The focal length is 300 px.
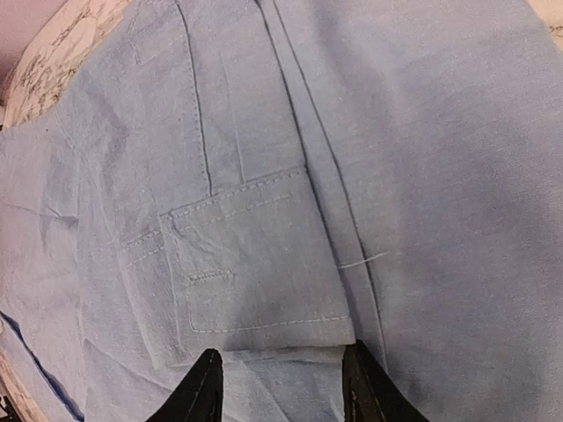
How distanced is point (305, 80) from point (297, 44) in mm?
17

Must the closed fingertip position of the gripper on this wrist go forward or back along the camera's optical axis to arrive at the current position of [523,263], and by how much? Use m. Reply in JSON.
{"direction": "back", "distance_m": 0.023}

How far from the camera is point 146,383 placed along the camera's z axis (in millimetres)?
135

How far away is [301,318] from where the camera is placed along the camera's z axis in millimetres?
101

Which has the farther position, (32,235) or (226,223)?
(32,235)

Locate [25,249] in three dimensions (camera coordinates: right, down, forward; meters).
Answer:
(-0.252, 0.041, 0.233)

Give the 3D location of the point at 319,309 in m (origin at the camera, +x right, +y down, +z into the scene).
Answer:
(0.015, 0.034, 0.099)

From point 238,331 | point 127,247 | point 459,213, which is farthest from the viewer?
point 127,247

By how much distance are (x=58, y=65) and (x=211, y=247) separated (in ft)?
0.92

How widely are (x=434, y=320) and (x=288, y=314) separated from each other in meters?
0.05

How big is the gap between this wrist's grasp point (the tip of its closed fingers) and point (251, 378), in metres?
0.03

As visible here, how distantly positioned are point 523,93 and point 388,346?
96mm

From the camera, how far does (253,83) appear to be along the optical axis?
0.382 ft

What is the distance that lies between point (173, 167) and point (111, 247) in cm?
6.6

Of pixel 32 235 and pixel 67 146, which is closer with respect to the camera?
pixel 67 146

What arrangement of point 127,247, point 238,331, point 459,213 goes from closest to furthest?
point 459,213, point 238,331, point 127,247

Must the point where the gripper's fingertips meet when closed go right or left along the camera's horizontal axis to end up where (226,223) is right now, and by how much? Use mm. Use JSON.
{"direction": "left", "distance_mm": 20}

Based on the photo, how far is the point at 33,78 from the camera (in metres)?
0.28

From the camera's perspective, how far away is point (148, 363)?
13.6 centimetres

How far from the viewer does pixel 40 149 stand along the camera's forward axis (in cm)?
21.2

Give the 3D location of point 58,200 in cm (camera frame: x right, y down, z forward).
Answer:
(-16.1, -0.7, 18.7)

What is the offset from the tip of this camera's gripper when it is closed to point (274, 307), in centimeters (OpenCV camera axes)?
(-0.1, -1.6, 1.2)

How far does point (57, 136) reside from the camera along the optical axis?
0.19 meters

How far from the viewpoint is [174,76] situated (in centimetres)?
13.6

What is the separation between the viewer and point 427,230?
0.09m

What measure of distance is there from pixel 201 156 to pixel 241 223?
0.04m

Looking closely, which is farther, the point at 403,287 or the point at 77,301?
the point at 77,301
